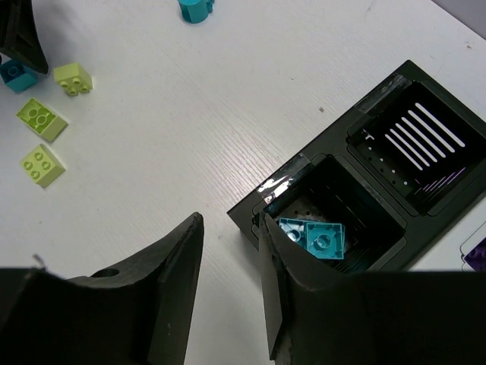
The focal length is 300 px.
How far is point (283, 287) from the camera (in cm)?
7.3
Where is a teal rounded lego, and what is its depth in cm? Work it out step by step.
Pixel: (191, 17)
Edge pixels: (181, 11), (211, 11)
Apparent size = 211 - 181 = 30 px
Actual size: about 4.0 cm
Distance = focal length * actual size / apparent size = 300 * 4.0 / 30 = 40.0 cm
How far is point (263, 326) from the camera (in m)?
0.314
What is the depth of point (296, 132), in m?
0.360
